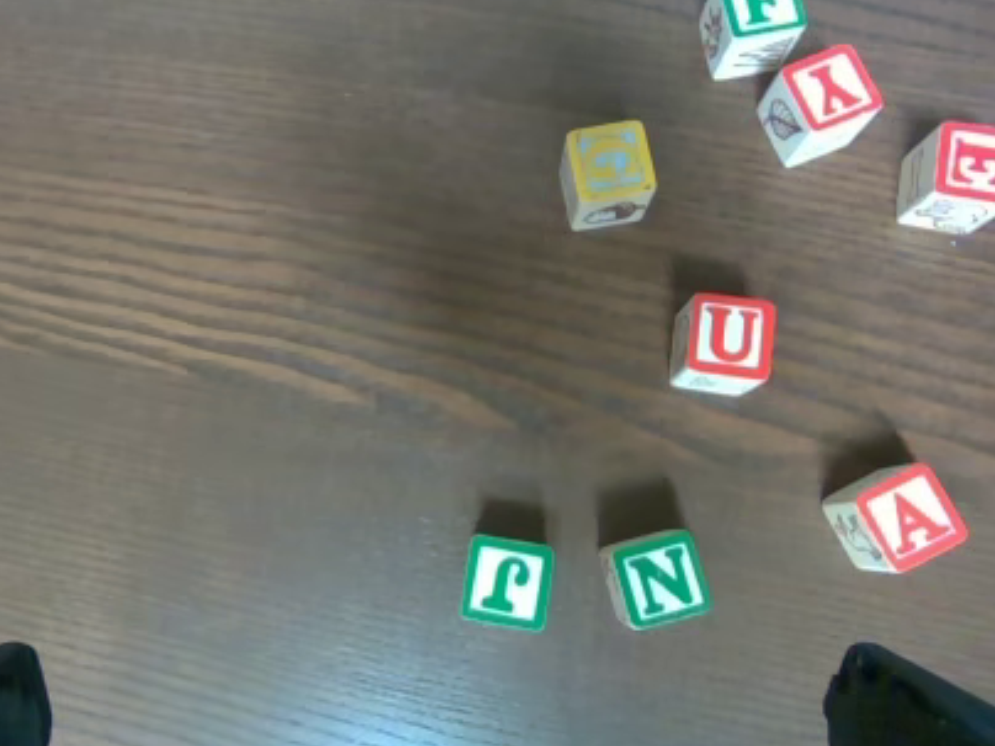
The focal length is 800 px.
Sweeping a sheet leftward across the whole view, which ends up covered first: the green-edged cube at 508,582 or the block at 754,13?
Answer:
the block
After the wrist spins the camera half a turn around its viewing axis, where would the green-edged cube at 508,582 be relative to the block at 754,13: left or right?
Answer:
right
Suppose the image is a map with north at the bottom. Is the block at 754,13 north of the yellow-faced cube at 607,163?
Answer:
no
